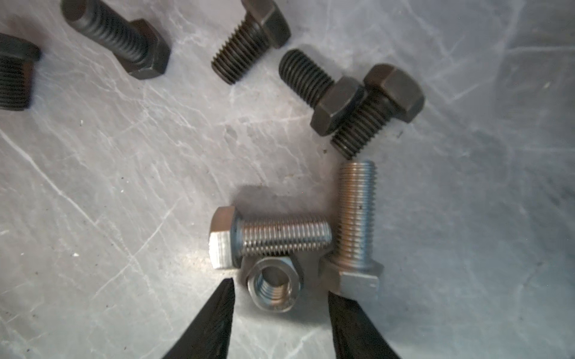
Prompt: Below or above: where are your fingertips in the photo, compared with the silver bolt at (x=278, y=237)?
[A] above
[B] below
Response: B

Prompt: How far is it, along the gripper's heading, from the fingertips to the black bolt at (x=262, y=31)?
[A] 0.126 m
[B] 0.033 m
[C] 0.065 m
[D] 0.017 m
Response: B

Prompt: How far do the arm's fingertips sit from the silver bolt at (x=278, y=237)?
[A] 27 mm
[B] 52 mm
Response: A

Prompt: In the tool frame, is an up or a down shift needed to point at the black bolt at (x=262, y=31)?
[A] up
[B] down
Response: A

